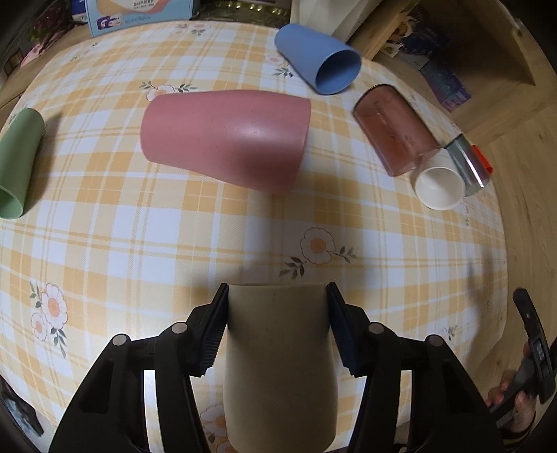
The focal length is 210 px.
In three-dimensional space, how far apart are the beige cup at (280, 363) and the checked tablecloth at (173, 215)? Answer in inches. Roughly is fine. Leave out the unit. 5
Which of the beige cup at (280, 363) and pixel (362, 255) is the camera farther from? pixel (362, 255)
Work out how far the checked tablecloth at (173, 215) is from the camera's viewpoint. Answer in inches. Roughly is fine. Leave out the unit. 6
Which sits further from the lens, pixel (220, 303) or pixel (146, 362)? pixel (220, 303)
